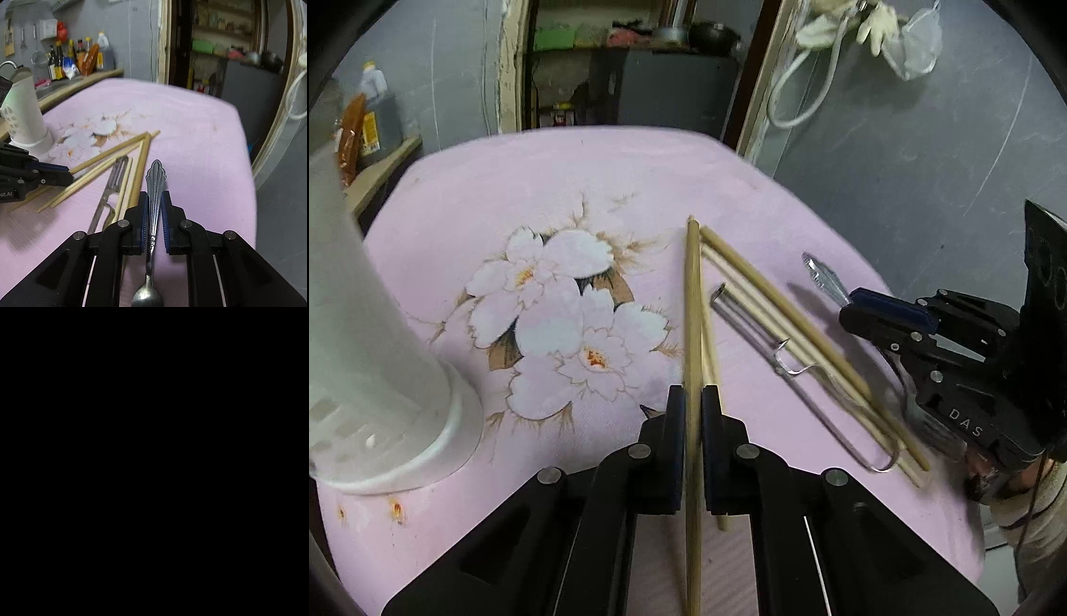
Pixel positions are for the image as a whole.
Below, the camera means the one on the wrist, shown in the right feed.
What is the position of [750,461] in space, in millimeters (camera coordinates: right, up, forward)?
(17, -40, 74)

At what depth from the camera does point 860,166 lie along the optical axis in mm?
609

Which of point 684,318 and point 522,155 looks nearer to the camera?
point 684,318

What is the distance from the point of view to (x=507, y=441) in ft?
0.336

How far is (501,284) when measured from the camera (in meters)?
0.151

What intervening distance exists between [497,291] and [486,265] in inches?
1.13

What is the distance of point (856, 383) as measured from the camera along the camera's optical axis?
153 millimetres

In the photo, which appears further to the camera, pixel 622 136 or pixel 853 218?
pixel 853 218

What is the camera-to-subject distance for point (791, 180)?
0.855 metres

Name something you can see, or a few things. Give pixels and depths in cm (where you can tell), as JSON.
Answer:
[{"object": "chopstick", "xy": [693, 303], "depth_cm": 15.9}, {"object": "pink floral cloth", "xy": [574, 190], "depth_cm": 22.2}, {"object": "white utensil holder", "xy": [360, 341]}, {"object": "metal peeler", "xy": [787, 369], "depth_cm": 15.4}]

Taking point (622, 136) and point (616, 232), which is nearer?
point (616, 232)

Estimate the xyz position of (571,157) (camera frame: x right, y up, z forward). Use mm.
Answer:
(-126, 174, 257)

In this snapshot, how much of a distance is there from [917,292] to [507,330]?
803 millimetres

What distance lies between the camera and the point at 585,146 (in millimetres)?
276

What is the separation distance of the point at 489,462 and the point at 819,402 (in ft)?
0.555

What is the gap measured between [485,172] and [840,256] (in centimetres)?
36.3

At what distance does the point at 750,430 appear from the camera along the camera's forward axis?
0.433ft

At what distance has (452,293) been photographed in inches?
5.46
